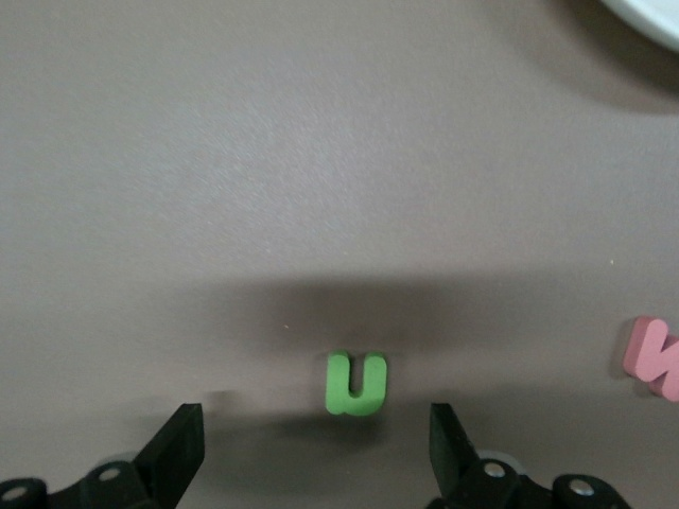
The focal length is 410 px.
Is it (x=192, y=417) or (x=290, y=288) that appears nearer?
(x=192, y=417)

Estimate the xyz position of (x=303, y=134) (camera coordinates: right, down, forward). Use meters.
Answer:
(-0.015, -0.049, 0.162)

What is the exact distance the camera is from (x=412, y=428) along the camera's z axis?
0.169 m

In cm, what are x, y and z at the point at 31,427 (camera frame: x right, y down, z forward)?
(-12.6, 6.8, 16.5)

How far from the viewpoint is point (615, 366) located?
0.169 metres

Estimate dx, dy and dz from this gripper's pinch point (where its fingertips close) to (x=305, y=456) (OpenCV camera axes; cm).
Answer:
(-0.5, 1.9, 0.4)

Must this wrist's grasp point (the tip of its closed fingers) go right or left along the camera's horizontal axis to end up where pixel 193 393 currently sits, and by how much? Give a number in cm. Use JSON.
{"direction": "left", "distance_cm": 5.0}

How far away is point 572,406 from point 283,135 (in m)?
0.162

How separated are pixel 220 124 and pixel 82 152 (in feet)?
0.181

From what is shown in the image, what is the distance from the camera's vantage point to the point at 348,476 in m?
0.169

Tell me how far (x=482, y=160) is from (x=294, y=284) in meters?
0.090

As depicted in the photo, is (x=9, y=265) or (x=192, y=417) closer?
(x=192, y=417)

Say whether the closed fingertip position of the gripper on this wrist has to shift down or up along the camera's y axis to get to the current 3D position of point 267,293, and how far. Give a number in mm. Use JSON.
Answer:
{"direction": "up", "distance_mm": 49}

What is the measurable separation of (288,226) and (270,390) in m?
0.067

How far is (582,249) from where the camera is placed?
167 mm

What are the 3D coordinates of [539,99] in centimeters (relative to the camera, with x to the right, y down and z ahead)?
(7.8, -6.4, 16.3)

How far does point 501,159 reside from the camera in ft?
0.538

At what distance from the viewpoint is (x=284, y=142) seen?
0.162 meters

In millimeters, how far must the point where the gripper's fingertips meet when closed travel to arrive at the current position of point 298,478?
30

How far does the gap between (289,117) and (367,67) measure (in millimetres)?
37

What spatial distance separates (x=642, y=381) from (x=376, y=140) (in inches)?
5.85

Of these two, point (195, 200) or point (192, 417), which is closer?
point (192, 417)

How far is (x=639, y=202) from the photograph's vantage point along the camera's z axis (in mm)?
166

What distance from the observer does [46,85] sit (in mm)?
159

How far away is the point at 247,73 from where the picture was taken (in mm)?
160
